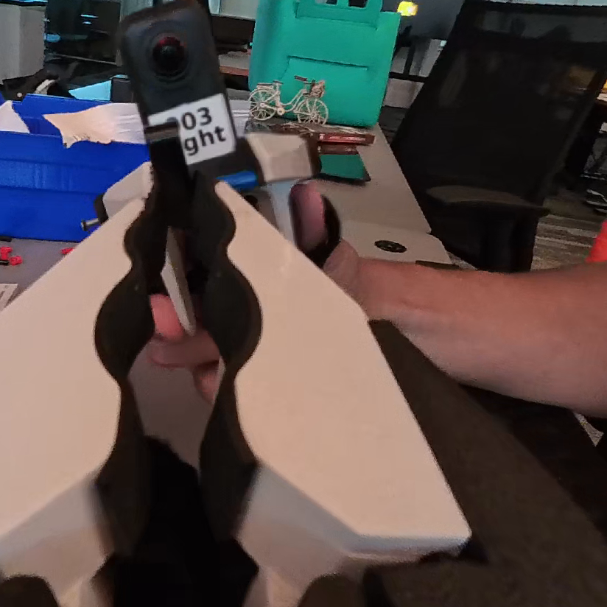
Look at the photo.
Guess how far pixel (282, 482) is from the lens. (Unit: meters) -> 0.072
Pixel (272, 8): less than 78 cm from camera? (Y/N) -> N
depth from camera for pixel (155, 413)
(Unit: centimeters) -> 33.8
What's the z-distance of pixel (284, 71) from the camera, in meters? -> 1.368
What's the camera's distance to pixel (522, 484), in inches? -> 3.1
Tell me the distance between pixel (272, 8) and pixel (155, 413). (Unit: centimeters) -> 127.7
